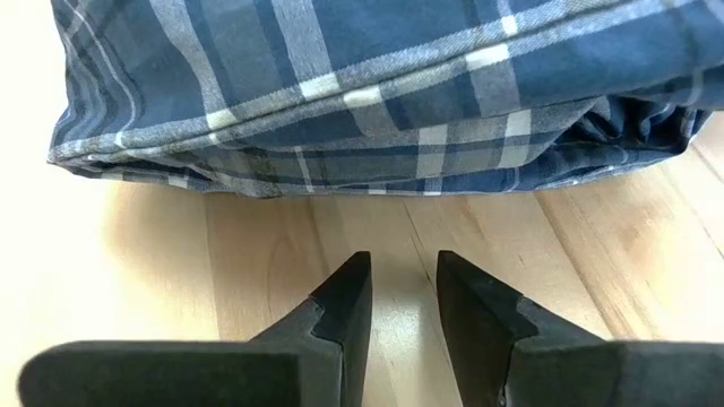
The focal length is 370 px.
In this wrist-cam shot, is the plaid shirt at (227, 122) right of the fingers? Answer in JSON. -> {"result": false}
